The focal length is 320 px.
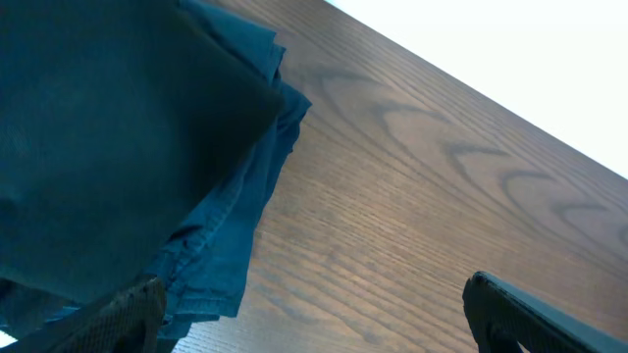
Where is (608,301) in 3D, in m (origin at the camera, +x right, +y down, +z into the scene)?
(0.424, 0.180, 0.458)

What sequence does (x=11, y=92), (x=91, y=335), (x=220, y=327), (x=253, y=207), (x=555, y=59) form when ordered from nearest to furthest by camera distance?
1. (x=91, y=335)
2. (x=11, y=92)
3. (x=253, y=207)
4. (x=220, y=327)
5. (x=555, y=59)

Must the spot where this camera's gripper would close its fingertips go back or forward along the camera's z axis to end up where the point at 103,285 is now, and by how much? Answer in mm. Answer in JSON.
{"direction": "forward", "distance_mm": 84}

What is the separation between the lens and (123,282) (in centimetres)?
18.4

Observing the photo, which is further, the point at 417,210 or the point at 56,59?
the point at 417,210

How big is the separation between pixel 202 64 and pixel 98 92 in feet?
0.20

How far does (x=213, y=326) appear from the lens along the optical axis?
11.80 inches

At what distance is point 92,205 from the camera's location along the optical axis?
0.17m

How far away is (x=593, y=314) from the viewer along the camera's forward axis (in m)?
0.45

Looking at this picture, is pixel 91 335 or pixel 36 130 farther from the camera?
pixel 36 130

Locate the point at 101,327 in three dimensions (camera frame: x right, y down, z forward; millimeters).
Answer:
(-46, 32, 68)

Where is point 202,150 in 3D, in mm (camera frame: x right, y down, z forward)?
(-72, -17, 202)

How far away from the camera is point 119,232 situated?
18.1 cm

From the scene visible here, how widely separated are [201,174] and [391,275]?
0.824 feet

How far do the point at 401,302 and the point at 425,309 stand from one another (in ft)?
0.11

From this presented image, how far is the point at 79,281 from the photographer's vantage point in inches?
6.85

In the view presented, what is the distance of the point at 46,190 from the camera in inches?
6.55

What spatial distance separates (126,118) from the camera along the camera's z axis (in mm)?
179

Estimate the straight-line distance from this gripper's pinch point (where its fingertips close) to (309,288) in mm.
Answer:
251

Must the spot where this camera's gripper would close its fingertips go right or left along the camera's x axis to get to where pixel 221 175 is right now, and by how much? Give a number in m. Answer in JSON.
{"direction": "left", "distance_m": 0.063}

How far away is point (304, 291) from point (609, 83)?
415 millimetres

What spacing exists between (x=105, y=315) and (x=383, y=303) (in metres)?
0.33

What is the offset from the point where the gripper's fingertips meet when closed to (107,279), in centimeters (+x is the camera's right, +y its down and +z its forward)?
(-11.8, 2.5, 8.5)

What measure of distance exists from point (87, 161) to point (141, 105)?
1.65 inches

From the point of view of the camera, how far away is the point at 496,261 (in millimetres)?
409

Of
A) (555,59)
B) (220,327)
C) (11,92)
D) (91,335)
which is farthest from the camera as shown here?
(555,59)

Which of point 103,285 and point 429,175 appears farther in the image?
point 429,175
